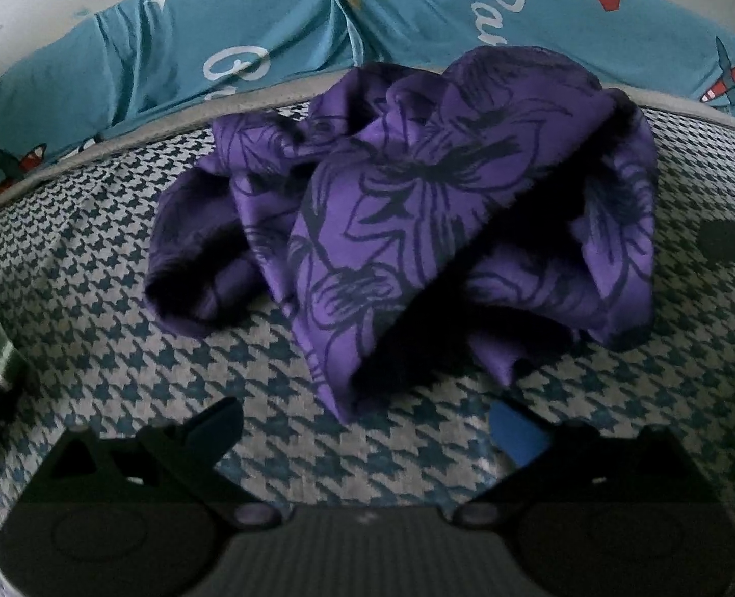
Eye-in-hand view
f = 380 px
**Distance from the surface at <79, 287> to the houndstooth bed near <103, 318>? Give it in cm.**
5.1

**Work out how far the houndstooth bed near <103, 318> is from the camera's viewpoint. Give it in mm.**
222

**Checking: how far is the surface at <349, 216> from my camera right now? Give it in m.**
0.147

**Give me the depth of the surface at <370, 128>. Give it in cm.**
19.5

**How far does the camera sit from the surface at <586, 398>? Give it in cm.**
17.5

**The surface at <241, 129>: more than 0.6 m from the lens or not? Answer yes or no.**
no

